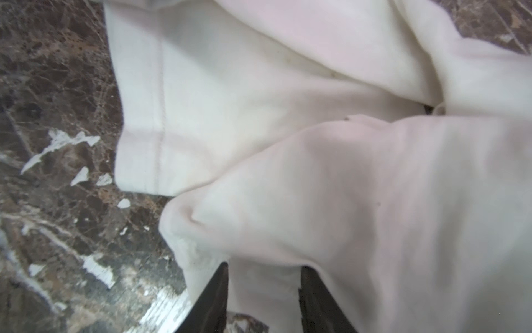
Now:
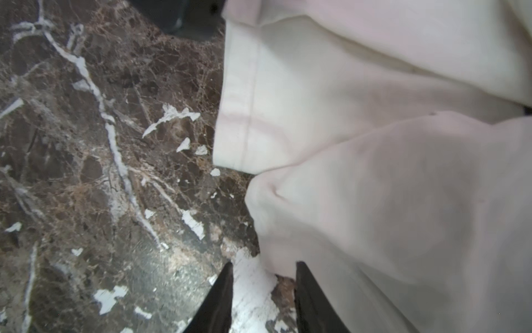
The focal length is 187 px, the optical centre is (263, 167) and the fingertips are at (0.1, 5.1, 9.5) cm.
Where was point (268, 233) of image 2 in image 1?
[190, 265]
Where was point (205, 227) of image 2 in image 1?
[115, 272]
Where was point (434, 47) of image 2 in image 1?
[341, 51]
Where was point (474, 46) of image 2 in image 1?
[376, 49]
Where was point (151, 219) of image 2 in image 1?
[40, 275]
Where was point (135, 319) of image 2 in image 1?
out of view
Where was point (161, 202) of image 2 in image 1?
[53, 251]
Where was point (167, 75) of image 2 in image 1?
[53, 94]
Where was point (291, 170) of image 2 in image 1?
[206, 189]
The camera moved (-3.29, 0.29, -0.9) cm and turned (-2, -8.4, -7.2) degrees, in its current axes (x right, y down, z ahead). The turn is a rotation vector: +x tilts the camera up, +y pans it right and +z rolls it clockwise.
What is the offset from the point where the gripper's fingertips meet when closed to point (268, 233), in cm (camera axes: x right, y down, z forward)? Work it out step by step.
Same point in image 1: (190, 265)
Lens distortion: small
Corrected for the turn = (190, 265) rotated by (2, 8.4, 7.2) degrees = (211, 245)
Shift in x = 211 − 268 = -57 px
Pixels from centre = 211 − 263 = -52 px
Depth = (focal length × move right − pixels from centre × move ahead) / shift = (187 × (-3.29) − (-52) × (-0.9)) / (-57) = (-615.23 − 46.8) / (-57) = -662.03 / (-57) = 11.6 cm
Right of the camera ≈ 0.3 cm
Down from the camera ≈ 3.9 cm
From the fingertips = (right, down, depth) − fingertips = (0.3, 3.9, 11.6) − (0.1, 5.1, 9.5) = (0.2, -1.2, 2.1) cm
Would closing now pinch that exact spot? no
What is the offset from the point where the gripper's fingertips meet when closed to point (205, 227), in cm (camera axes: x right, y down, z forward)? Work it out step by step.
Same point in image 1: (115, 272)
Lens distortion: small
Corrected for the turn = (115, 272) rotated by (2, 8.4, 7.2) degrees = (147, 238)
Shift in x = 147 − 205 = -58 px
Pixels from centre = 147 − 263 = -116 px
Depth = (focal length × move right − pixels from centre × move ahead) / shift = (187 × (-3.29) − (-116) × (-0.9)) / (-58) = (-615.23 − 104.4) / (-58) = -719.63 / (-58) = 12.4 cm
Right of the camera ≈ -3.9 cm
Down from the camera ≈ 3.7 cm
From the fingertips = (right, down, depth) − fingertips = (-3.9, 3.7, 12.4) − (0.1, 5.1, 9.5) = (-4.0, -1.4, 2.9) cm
Would closing now pinch that exact spot? no
